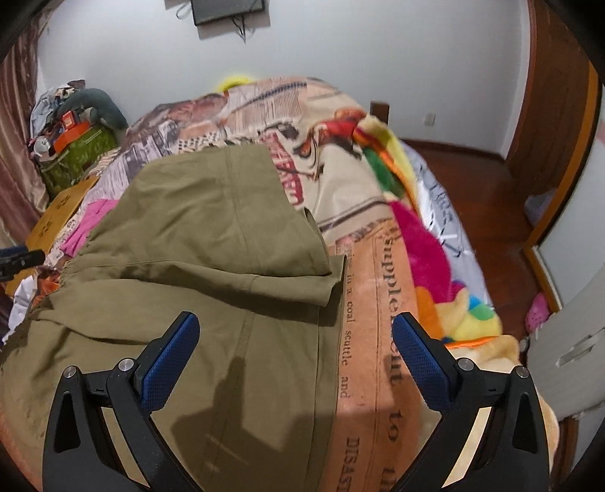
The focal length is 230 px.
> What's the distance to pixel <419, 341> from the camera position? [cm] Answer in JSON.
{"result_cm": 8.2}
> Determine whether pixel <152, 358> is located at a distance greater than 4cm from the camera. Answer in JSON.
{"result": true}
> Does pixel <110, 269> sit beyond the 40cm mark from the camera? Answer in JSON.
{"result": false}
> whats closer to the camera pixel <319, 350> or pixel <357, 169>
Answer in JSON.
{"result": "pixel <319, 350>"}
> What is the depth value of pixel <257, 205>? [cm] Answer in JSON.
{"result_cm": 25.4}
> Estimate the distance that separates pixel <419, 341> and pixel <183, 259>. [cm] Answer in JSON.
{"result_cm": 19.0}
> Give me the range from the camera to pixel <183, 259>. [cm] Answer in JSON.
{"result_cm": 19.3}
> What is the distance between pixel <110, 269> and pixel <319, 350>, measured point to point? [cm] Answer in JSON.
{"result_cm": 23.1}
